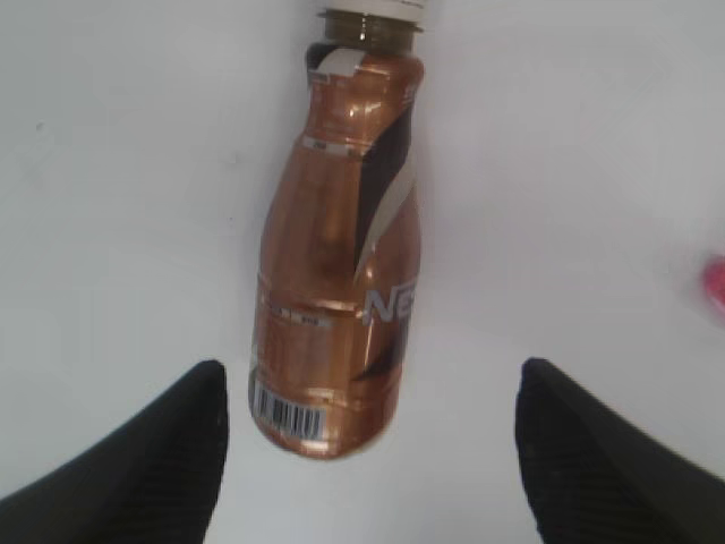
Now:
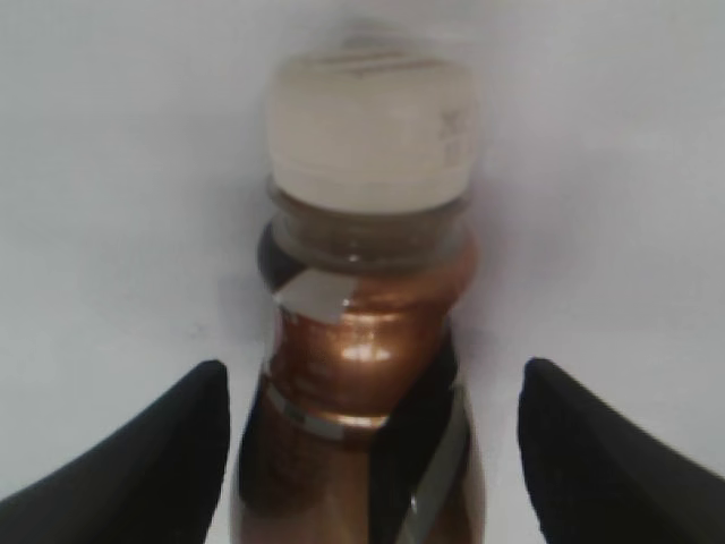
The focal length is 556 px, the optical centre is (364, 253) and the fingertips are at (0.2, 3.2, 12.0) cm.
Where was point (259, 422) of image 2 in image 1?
[294, 164]
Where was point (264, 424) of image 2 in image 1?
[298, 162]
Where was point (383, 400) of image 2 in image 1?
[371, 133]
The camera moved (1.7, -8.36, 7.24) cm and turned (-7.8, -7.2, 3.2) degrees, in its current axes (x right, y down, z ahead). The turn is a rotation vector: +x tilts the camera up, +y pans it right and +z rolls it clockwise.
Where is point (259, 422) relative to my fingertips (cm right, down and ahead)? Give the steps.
Match in image 1: (294, 164)
Lens distortion: small
Corrected for the turn = (294, 164) rotated by (7.8, 7.2, -3.2) degrees = (356, 87)
Parallax in y = 87 - 422 = -335 px
Pixels from centre = 87 - 253 = -166 px
Depth = (focal length * move down - pixels from centre * move ahead) / parallax = (556 * (-8.36) - (-166) * 7.24) / (-335) = (-4648.16 - (-1201.84)) / (-335) = -3446.32 / (-335) = 10.3 cm
Right of the camera = (x - centre x) * depth / focal length = (259 - 364) * 10.3 / 556 = -1.9 cm
Down from the camera = (y - centre y) * depth / focal length = (422 - 253) * 10.3 / 556 = 3.1 cm
Offset = (right, down, depth) - fingertips = (-1.9, 3.1, 10.3) - (0.2, 3.2, 12.0) = (-2.1, -0.1, -1.7) cm
Between the fingers? maybe
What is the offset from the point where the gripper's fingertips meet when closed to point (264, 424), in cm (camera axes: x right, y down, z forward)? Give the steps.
Match in image 1: (298, 162)
Lens distortion: small
Corrected for the turn = (298, 162) rotated by (7.8, 7.2, -3.2) degrees = (360, 85)
Parallax in y = 85 - 424 = -339 px
Pixels from centre = 85 - 253 = -168 px
Depth = (focal length * move down - pixels from centre * move ahead) / parallax = (556 * (-8.36) - (-168) * 7.24) / (-339) = (-4648.16 - (-1216.32)) / (-339) = -3431.84 / (-339) = 10.1 cm
Right of the camera = (x - centre x) * depth / focal length = (264 - 364) * 10.1 / 556 = -1.8 cm
Down from the camera = (y - centre y) * depth / focal length = (424 - 253) * 10.1 / 556 = 3.1 cm
Offset = (right, down, depth) - fingertips = (-1.8, 3.1, 10.1) - (0.2, 3.2, 12.0) = (-2.0, -0.1, -1.9) cm
Between the fingers? maybe
